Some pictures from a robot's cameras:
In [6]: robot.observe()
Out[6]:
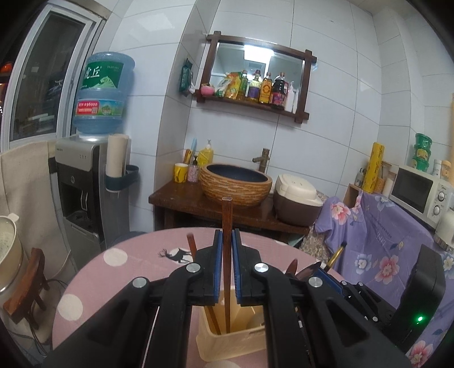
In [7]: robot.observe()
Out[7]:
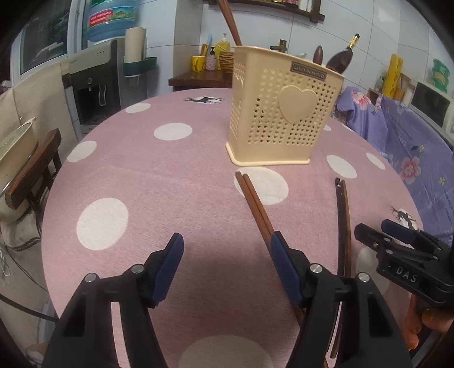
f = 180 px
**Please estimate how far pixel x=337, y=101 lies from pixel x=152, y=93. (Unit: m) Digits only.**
0.961

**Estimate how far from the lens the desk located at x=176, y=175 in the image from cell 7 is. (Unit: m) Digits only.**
0.209

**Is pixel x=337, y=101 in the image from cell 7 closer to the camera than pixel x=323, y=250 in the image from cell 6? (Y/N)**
Y

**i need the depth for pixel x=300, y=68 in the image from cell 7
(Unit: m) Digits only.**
0.141

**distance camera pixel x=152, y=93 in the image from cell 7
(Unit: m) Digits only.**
0.786

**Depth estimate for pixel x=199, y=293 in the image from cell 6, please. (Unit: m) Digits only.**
0.063

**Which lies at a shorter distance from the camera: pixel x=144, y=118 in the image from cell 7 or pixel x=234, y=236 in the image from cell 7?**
pixel x=234, y=236 in the image from cell 7

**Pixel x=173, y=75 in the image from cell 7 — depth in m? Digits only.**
0.716

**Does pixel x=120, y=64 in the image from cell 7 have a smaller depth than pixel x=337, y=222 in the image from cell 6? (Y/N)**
Y

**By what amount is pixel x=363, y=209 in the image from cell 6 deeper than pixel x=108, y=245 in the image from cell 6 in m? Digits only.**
0.183

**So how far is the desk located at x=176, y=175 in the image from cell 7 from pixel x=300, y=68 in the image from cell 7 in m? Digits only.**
0.194

